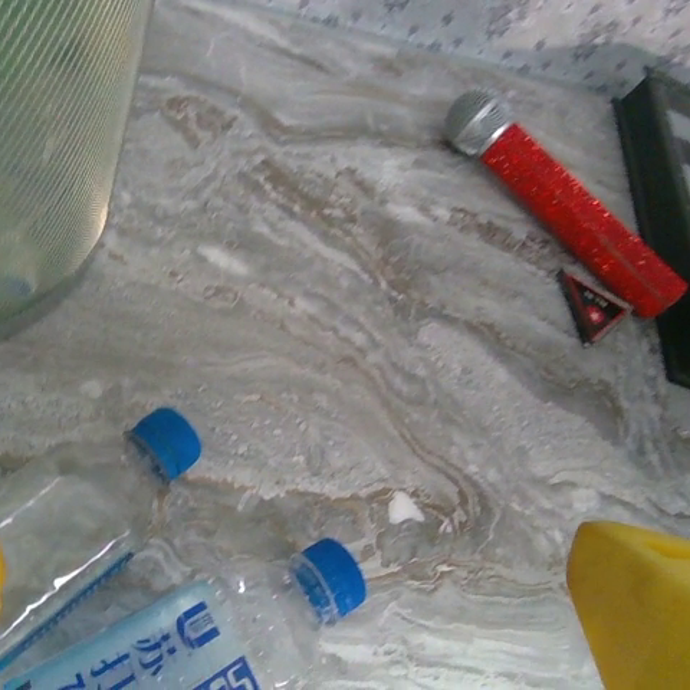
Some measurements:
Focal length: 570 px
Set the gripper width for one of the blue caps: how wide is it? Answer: About 0.9 in
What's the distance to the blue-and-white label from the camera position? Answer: About 7.5 in
